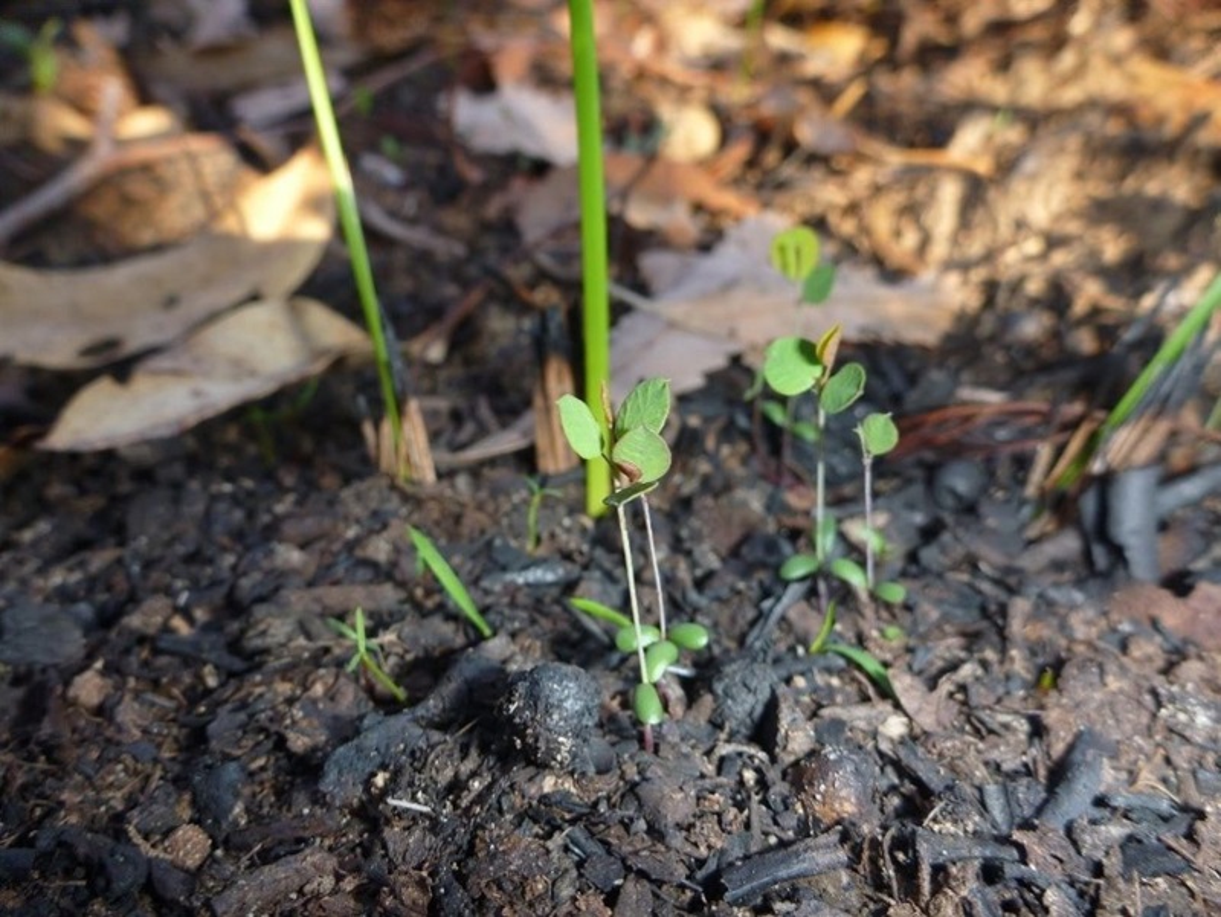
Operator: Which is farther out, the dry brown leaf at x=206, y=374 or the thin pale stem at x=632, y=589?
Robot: The dry brown leaf.
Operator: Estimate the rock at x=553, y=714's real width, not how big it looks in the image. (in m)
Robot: Approximately 0.013 m.
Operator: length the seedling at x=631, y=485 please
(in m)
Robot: Approximately 0.046 m.
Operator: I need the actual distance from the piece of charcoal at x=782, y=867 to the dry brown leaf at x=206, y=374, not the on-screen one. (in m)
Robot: Approximately 0.138 m.
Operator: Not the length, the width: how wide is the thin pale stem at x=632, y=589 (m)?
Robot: Approximately 0.001 m.
